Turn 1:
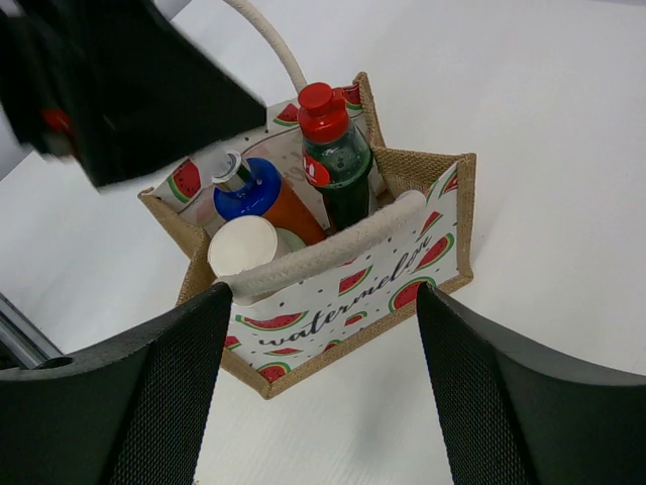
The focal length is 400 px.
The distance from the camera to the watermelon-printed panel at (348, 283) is 255 millimetres.
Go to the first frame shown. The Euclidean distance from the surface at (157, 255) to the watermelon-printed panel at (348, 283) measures 293 millimetres.
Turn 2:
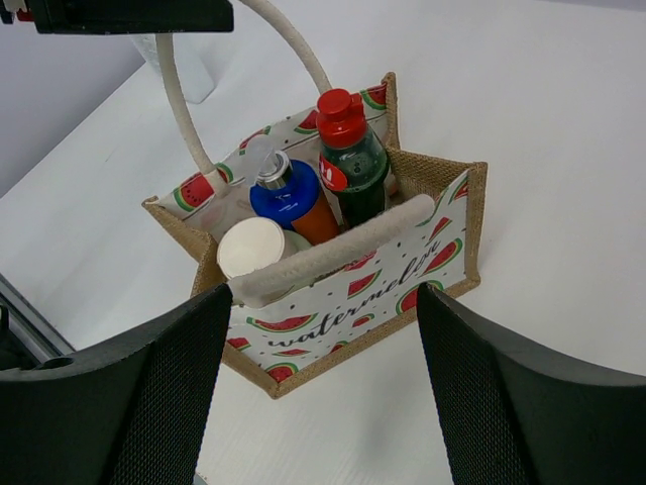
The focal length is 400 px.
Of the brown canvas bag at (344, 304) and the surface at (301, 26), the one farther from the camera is the surface at (301, 26).
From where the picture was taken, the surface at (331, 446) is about 322 millimetres away.
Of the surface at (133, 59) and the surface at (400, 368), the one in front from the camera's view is the surface at (400, 368).
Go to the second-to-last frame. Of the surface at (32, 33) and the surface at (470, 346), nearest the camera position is the surface at (470, 346).
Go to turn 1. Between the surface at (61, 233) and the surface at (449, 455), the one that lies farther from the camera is the surface at (61, 233).
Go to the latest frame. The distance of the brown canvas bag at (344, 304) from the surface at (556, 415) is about 210 millimetres.
